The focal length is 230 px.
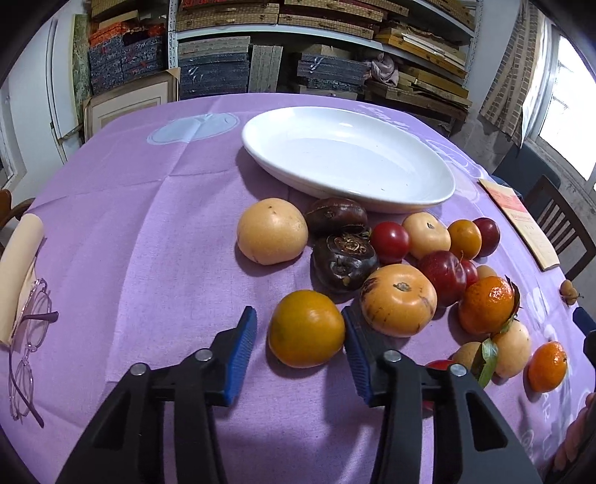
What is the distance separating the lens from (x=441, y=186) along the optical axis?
21.5 cm

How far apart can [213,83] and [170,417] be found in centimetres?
139.5

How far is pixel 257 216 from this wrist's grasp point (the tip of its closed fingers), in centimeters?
6.2

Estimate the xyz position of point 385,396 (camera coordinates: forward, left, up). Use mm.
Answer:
(61, -29, -47)

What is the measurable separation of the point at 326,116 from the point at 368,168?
0.453 ft

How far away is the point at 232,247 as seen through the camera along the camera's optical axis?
0.528 ft

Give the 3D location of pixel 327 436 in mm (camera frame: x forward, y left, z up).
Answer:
(90, -15, -94)

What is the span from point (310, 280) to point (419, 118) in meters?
1.564

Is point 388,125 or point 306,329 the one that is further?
point 388,125

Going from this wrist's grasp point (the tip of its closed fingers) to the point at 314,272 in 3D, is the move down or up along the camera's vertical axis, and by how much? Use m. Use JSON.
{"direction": "up", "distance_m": 0.022}

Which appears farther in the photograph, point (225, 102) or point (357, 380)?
point (225, 102)

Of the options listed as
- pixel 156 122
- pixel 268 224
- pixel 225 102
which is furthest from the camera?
pixel 225 102

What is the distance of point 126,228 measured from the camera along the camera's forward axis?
16.1 centimetres

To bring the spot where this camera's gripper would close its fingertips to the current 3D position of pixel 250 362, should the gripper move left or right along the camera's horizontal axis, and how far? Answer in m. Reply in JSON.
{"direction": "left", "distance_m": 0.026}

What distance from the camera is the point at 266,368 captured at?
0.111 meters

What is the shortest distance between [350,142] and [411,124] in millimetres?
357

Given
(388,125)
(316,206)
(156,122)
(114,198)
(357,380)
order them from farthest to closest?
(156,122) > (388,125) > (114,198) > (316,206) > (357,380)

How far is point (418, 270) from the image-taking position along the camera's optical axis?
12.3 cm

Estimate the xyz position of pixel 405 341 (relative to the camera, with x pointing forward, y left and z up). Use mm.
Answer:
(128, -68, -56)

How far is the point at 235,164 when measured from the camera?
0.237 metres

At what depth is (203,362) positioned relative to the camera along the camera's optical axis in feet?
0.232

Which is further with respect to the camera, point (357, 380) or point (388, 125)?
point (388, 125)

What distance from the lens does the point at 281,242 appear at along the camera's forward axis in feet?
0.445

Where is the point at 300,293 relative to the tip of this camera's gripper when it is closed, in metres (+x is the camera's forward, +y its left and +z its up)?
(-0.022, -0.001, 0.016)

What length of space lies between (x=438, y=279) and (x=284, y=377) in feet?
0.353

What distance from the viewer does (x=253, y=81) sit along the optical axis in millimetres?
996

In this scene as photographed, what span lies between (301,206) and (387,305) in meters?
0.121
